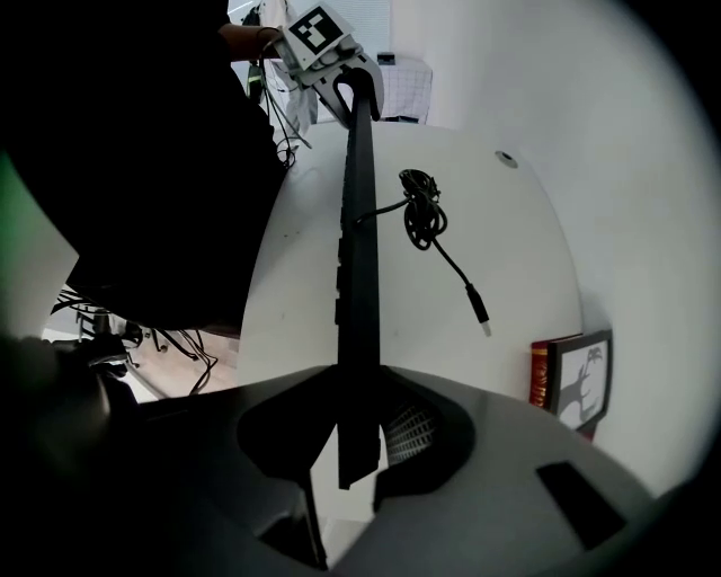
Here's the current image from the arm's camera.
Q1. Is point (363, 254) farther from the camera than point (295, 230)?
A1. nope

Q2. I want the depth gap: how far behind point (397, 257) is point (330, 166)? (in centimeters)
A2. From the camera, point (330, 166) is more distant than point (397, 257) by 6.2 centimetres.

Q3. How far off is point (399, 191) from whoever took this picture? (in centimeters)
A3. The estimated depth of point (399, 191) from the camera is 26.3 centimetres.

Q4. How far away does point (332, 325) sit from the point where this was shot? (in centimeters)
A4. Relative to the camera, point (332, 325) sits at a depth of 20.9 centimetres.

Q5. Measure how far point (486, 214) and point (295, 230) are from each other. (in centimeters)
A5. The segment joining point (486, 214) and point (295, 230) has a length of 32.1 centimetres.

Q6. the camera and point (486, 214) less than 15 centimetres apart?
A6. nope

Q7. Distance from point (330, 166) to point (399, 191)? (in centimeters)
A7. Taking depth into account, point (399, 191) and point (330, 166) are 14.8 centimetres apart.

